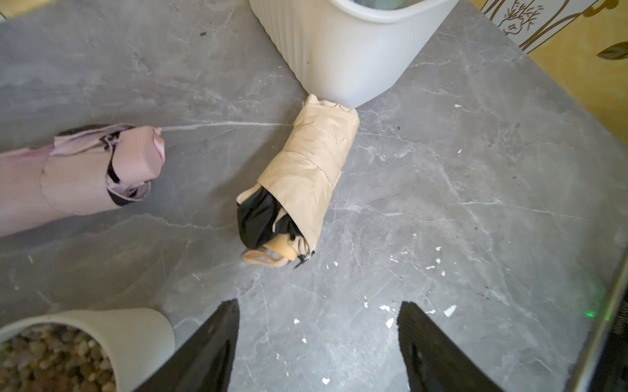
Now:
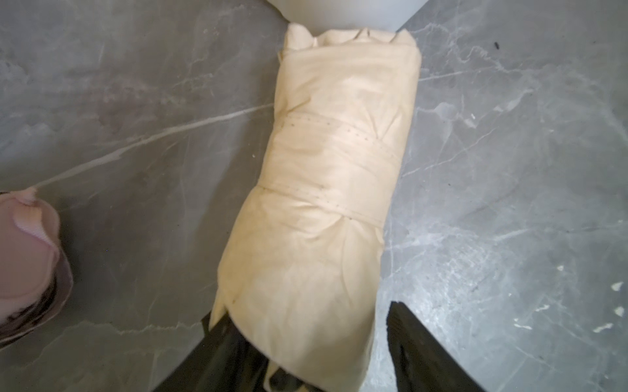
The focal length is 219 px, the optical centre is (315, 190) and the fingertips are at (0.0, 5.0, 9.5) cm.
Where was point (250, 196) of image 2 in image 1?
[280, 153]
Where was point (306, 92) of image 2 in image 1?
[312, 119]
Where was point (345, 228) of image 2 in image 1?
[318, 171]
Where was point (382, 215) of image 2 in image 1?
[333, 176]
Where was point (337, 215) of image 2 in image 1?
[316, 166]
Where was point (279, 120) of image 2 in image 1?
[298, 127]
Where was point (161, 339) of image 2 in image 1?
[195, 233]
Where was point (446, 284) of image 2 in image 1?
[360, 232]
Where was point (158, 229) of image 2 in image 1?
[209, 172]
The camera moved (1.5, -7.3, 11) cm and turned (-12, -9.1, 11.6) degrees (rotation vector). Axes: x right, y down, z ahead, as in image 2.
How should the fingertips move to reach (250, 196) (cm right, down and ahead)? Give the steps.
Same point in image 1: (280, 153)
Lens distortion: small, but non-square pixels can throw off triangulation
Depth by eye ≈ 9.0 cm
Right of the camera = (x - centre x) * depth / focal length = (250 - 315) * 9.0 / 219 = -2.7 cm
Down from the camera = (y - centre y) * depth / focal length = (196 - 190) * 9.0 / 219 = 0.2 cm
Offset = (right, down, depth) - fingertips = (-2.7, 0.2, 9.0) - (0.0, 5.0, 9.5) = (-2.7, -4.8, -0.5) cm
Between the fingers? no
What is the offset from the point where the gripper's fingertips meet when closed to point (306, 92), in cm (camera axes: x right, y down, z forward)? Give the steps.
Same point in image 1: (312, 119)
Lens distortion: small, but non-square pixels can throw off triangulation
Depth by eye ≈ 8.5 cm
Right of the camera ≈ -0.3 cm
Down from the camera ≈ -3.6 cm
Offset = (right, down, depth) - fingertips = (-0.3, -3.6, 8.5) - (0.0, 5.0, 9.5) = (-0.3, -8.6, -1.0) cm
Between the fingers? no
